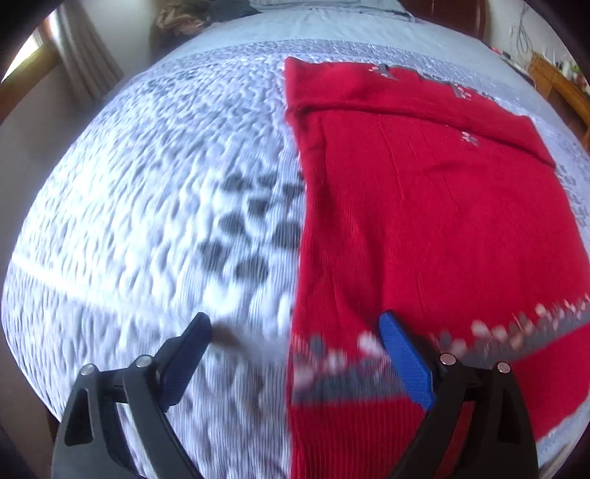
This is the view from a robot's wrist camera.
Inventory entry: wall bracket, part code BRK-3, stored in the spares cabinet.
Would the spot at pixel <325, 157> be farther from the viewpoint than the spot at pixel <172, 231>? yes
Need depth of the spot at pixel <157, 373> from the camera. 61 millimetres
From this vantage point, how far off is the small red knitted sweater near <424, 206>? 143 millimetres
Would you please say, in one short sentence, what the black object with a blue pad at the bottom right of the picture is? It is one of the gripper's fingers.
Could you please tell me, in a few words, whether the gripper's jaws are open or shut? They are open.
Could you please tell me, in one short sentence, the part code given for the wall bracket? The part code for the wall bracket is BRK-3.
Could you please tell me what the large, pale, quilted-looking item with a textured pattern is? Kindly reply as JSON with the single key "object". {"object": "bedspread"}
